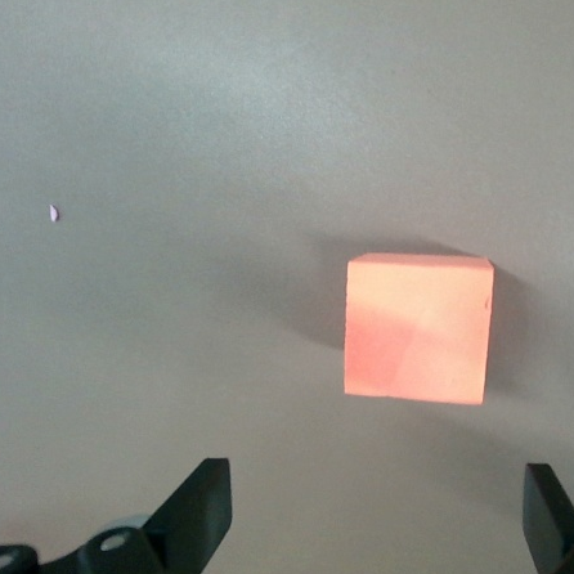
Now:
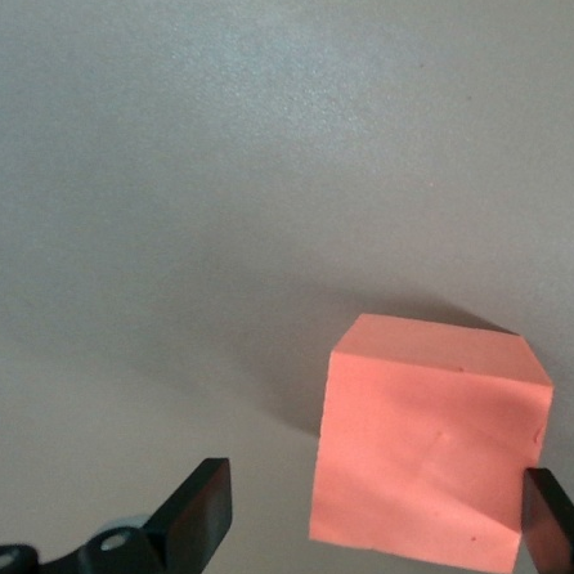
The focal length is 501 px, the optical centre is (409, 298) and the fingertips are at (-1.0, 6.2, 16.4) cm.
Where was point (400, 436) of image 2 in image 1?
[399, 314]
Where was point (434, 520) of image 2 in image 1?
[426, 368]
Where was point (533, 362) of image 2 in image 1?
[486, 263]
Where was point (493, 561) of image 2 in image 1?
[469, 393]
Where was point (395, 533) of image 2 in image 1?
[401, 381]
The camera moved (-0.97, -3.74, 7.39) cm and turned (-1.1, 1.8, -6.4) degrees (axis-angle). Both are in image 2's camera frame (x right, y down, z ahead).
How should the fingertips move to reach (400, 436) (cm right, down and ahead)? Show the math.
Same point in image 1: (399, 314)
Lens distortion: small
Without the rotation = (399, 314) rotated by (1.1, -1.8, 6.4) degrees = (382, 302)
Shift in y = 302 - 436 = -134 px
Pixels from centre = 302 - 298 = 4 px
Depth = (focal length × move down - pixels from centre × move ahead) / shift = (501 × (-3.74) - 4 × 7.39) / (-134) = (-1873.74 - 29.56) / (-134) = -1903.3 / (-134) = 14.2 cm
Right of the camera = (x - centre x) × depth / focal length = (400 - 409) × 14.2 / 501 = -0.3 cm
Down from the camera = (y - centre y) × depth / focal length = (436 - 298) × 14.2 / 501 = 3.9 cm
Offset = (right, down, depth) - fingertips = (-0.3, 3.9, 14.2) - (-1.0, 6.2, 16.4) = (0.7, -2.3, -2.2) cm
Between the fingers? no
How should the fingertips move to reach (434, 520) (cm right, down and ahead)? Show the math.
Same point in image 1: (426, 368)
Lens distortion: small
Without the rotation = (426, 368) rotated by (1.1, -1.8, 6.4) degrees = (403, 359)
Shift in y = 359 - 520 = -161 px
Pixels from centre = 359 - 298 = 61 px
Depth = (focal length × move down - pixels from centre × move ahead) / shift = (501 × (-3.74) - 61 × 7.39) / (-161) = (-1873.74 - 450.79) / (-161) = -2324.53 / (-161) = 14.4 cm
Right of the camera = (x - centre x) × depth / focal length = (434 - 409) × 14.4 / 501 = 0.7 cm
Down from the camera = (y - centre y) × depth / focal length = (520 - 298) × 14.4 / 501 = 6.4 cm
Offset = (right, down, depth) - fingertips = (0.7, 6.4, 14.4) - (-1.0, 6.2, 16.4) = (1.7, 0.2, -2.0) cm
Between the fingers? yes
